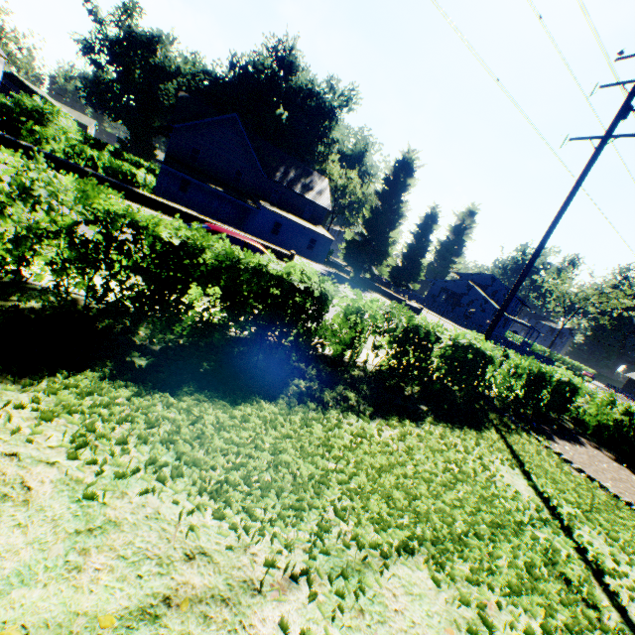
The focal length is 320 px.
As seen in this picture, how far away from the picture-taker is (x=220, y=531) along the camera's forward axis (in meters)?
2.53

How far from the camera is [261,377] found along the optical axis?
5.16 metres

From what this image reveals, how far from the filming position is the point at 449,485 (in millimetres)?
4613

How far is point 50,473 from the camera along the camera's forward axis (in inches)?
95.5

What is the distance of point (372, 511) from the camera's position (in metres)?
3.47

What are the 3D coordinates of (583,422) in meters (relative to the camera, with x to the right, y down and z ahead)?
(10.95, 4.30, 13.05)

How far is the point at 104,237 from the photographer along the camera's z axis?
13.7 ft

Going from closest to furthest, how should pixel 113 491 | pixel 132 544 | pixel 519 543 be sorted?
pixel 132 544 < pixel 113 491 < pixel 519 543

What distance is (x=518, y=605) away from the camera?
3199 millimetres

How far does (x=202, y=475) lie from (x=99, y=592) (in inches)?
41.9

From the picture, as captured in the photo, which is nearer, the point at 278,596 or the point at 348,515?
the point at 278,596

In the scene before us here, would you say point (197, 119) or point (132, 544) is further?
point (197, 119)

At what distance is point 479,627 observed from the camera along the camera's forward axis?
2674mm

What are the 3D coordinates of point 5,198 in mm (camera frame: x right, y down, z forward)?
(-4215, -1602, 4289)

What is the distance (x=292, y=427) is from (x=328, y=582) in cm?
188

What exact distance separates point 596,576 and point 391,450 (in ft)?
9.73

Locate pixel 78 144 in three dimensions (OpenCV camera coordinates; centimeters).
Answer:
(-1230, -892, 1636)

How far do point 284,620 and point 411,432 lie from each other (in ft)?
13.6

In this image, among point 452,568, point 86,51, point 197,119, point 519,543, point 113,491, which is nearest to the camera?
point 113,491

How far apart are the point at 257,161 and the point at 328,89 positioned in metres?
27.4

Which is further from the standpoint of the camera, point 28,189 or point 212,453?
point 28,189

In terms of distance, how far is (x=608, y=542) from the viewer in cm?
513

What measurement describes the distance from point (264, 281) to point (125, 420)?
9.43ft
